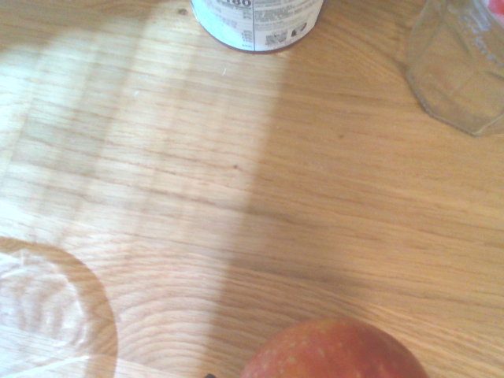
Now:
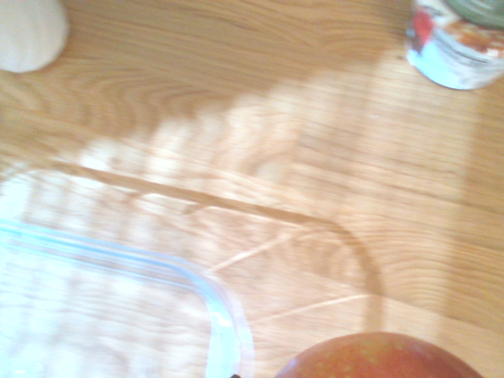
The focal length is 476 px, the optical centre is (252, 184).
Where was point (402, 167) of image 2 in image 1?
[167, 164]
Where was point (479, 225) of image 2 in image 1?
[271, 241]
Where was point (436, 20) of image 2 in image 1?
out of view
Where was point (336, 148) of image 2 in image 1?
[74, 141]
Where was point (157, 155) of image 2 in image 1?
out of view
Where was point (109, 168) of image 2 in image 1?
out of view
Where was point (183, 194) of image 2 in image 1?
out of view
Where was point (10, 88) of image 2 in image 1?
out of view
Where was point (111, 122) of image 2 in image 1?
out of view
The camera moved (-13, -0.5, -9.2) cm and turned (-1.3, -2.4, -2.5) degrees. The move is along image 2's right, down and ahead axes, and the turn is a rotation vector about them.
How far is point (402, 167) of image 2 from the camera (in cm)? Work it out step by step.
In image 1: (167, 164)
Lens distortion: small
With the camera's turn undone = (167, 164) rotated by (1.3, 2.4, 2.5) degrees = (189, 150)
Disparity in x = 189 - 402 = -213 px
Pixels from centre = 189 - 252 = -63 px
Depth = (focal length · move right - pixels from centre · move ahead) / disparity = (476 · (-13) - (-63) · (-9.2)) / (-213) = (-6188 - 579.6) / (-213) = -6767.6 / (-213) = 31.8 cm
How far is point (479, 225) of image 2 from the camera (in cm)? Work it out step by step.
In image 1: (271, 241)
Lens distortion: small
With the camera's turn undone = (271, 241) rotated by (1.3, 2.4, 2.5) degrees = (289, 231)
Disparity in x = 289 - 479 = -190 px
Pixels from centre = 289 - 252 = 37 px
Depth = (focal length · move right - pixels from centre · move ahead) / disparity = (476 · (-13) - 37 · (-9.2)) / (-190) = (-6188 - (-340.4)) / (-190) = -5847.6 / (-190) = 30.8 cm
